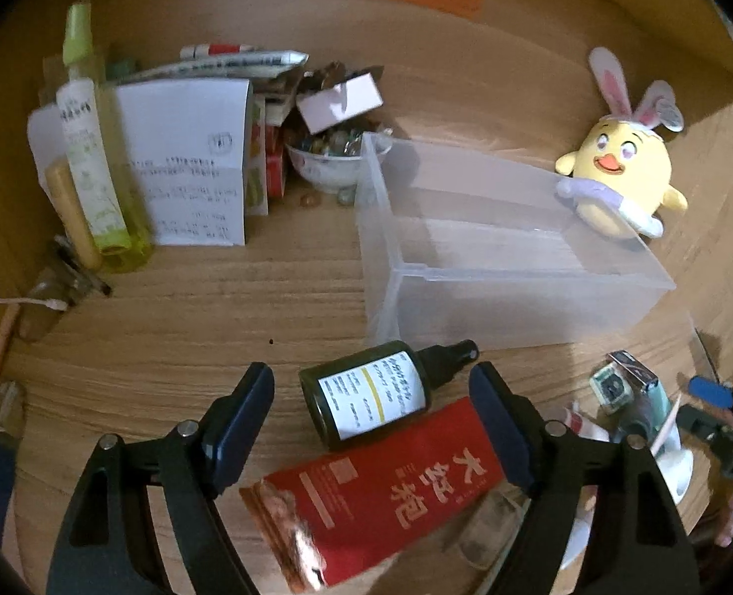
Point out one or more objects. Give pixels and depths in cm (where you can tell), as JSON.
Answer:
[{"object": "clear plastic bin", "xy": [512, 268]}, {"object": "counter", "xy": [198, 314], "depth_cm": 18.4}, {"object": "red foil packet", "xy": [387, 486], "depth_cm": 11.9}]

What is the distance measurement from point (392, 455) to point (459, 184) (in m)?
0.23

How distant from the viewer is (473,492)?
0.12 m

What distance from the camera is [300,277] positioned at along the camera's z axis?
21.8cm

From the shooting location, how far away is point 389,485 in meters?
0.12

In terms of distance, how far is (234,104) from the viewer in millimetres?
150

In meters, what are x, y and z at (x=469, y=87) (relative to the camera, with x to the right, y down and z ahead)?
(0.123, -0.252, 0.291)

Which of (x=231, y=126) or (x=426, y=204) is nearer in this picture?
(x=231, y=126)

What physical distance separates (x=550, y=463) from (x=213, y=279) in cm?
22.3

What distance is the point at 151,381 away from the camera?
14.6 centimetres

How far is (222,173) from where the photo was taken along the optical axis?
0.19 m

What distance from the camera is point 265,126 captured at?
208 mm

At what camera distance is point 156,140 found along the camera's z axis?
15.6 cm

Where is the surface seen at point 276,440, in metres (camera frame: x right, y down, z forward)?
(-0.046, 0.074, 0.140)

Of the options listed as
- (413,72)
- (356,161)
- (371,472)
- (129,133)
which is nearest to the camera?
(371,472)

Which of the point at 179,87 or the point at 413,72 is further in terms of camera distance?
the point at 413,72

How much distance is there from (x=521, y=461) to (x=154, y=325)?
0.21m

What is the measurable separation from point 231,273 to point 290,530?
17.6 cm
